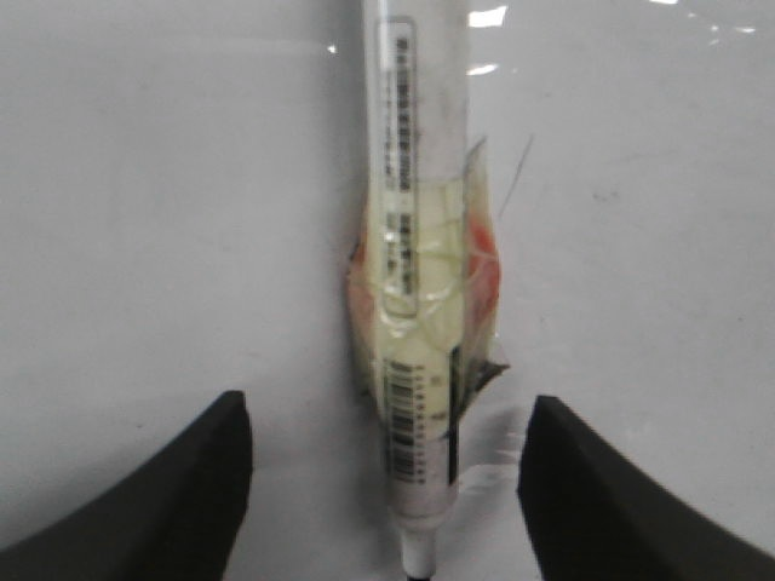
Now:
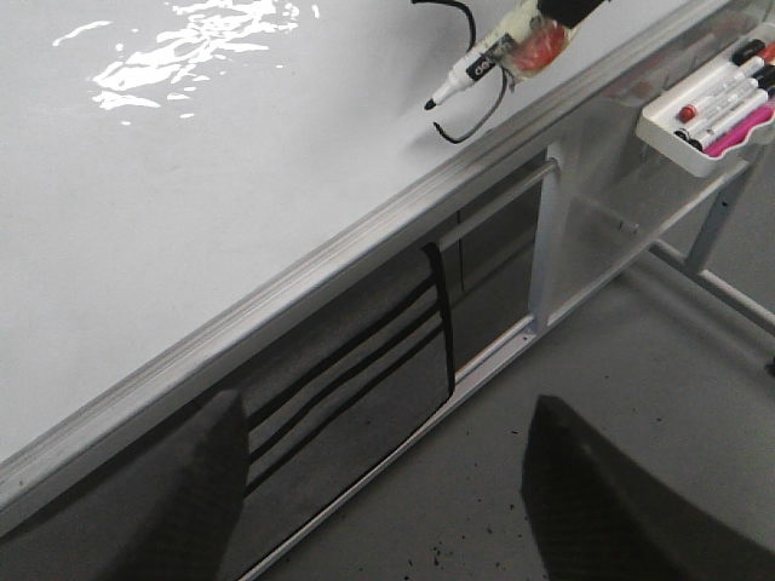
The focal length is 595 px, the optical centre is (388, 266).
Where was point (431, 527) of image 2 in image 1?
out of view
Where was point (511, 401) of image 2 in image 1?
out of view
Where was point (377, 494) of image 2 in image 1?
out of view
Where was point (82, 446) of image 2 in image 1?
out of view
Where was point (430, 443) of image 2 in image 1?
out of view
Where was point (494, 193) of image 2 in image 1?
out of view
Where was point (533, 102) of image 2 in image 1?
out of view
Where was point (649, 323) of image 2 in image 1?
out of view
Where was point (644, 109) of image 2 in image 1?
out of view
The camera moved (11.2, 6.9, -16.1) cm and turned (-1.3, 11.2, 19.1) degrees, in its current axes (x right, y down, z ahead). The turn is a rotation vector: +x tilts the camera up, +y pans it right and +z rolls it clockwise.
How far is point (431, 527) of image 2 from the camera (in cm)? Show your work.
In image 1: out of view, so can't triangulate
Depth ~ 102.5 cm
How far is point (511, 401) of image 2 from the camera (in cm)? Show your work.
In image 1: out of view, so can't triangulate
Depth ~ 113.9 cm
